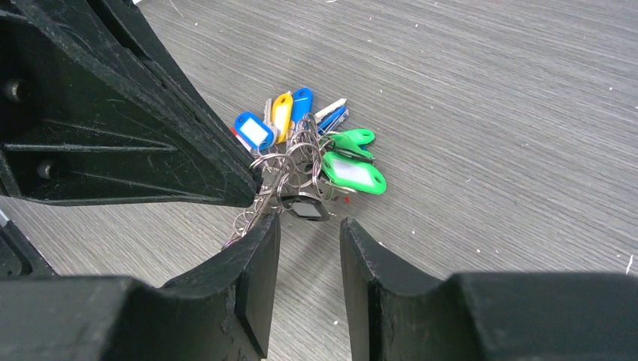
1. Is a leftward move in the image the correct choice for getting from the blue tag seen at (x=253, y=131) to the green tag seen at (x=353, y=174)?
no
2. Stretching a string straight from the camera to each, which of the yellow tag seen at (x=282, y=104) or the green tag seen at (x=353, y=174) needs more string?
the yellow tag
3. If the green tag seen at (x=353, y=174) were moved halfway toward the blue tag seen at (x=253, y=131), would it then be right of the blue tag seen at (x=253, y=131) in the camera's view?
yes
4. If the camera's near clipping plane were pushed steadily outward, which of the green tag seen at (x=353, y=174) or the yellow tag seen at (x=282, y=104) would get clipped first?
the green tag
